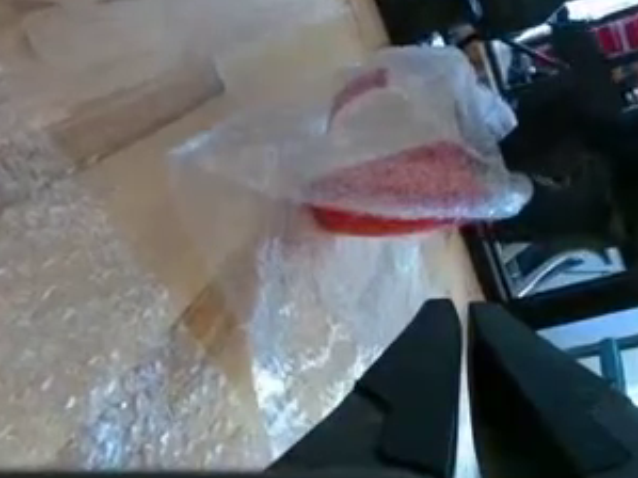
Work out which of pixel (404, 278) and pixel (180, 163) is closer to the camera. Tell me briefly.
From the camera's viewpoint, the closer of pixel (404, 278) and pixel (180, 163) is pixel (180, 163).
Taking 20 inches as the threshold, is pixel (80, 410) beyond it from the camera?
No
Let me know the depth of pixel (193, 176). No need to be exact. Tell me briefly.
From where the picture was taken, pixel (193, 176) is about 12 inches away.
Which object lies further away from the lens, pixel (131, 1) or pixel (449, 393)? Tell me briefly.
Comparing how far pixel (131, 1) and pixel (449, 393) are from the camera, the farther is pixel (131, 1).
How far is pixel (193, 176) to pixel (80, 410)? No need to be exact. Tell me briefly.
The segment joining pixel (193, 176) and pixel (80, 410) has a length of 5 inches.
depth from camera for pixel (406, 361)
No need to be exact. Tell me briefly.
The distance between the lens and pixel (406, 361) is 3 inches.
